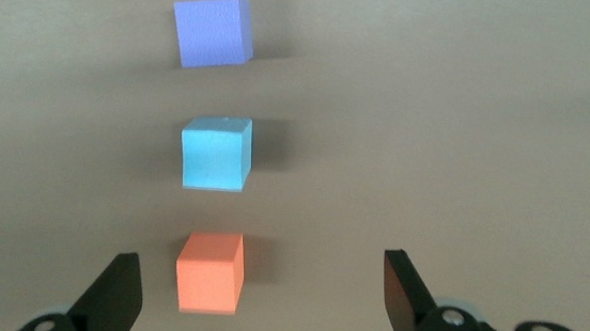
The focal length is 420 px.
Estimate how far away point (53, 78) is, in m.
0.458
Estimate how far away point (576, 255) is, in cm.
47.1
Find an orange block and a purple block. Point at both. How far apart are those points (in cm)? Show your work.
Orange block: pixel (210, 265), depth ≈ 43.6 cm
Purple block: pixel (213, 26), depth ≈ 37.3 cm
Gap across the image ≈ 24.1 cm
Depth gap = 43.6 − 37.3 = 6.3 cm
Distance = √(gap across the image² + depth gap²) = √(24.1² + 6.3²) = 24.9 cm
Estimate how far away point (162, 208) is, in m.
0.487
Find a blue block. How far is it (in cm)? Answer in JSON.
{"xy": [217, 142], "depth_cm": 40.0}
